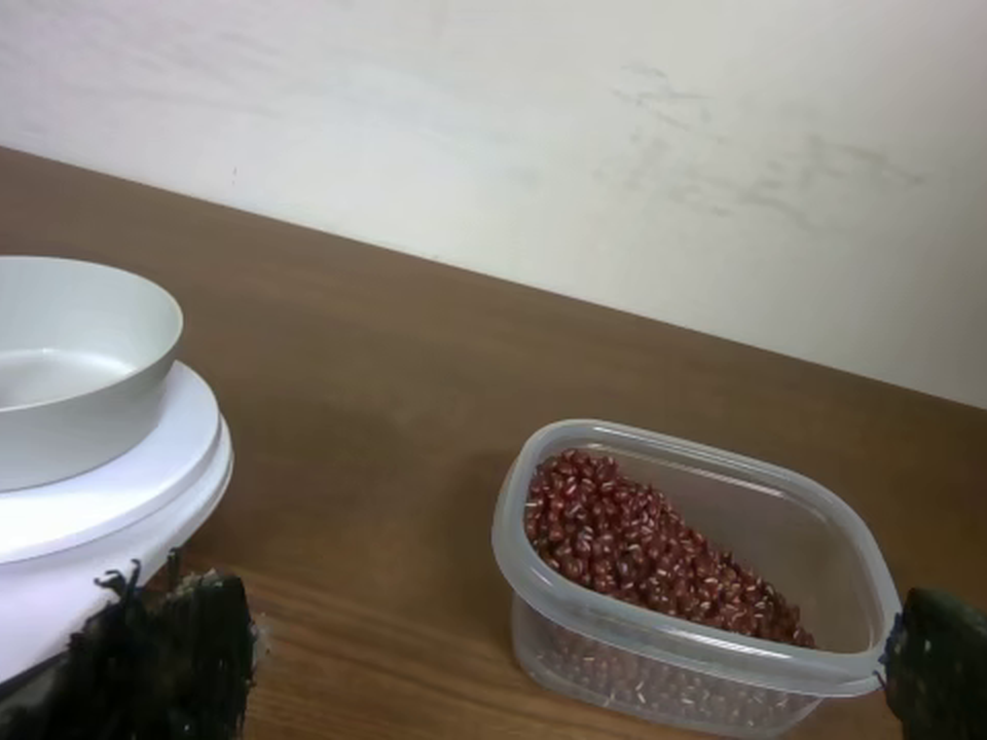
- how much to nudge the hand left or right for the white bowl at x=54, y=329
No need to be exact.
- left: 25 cm
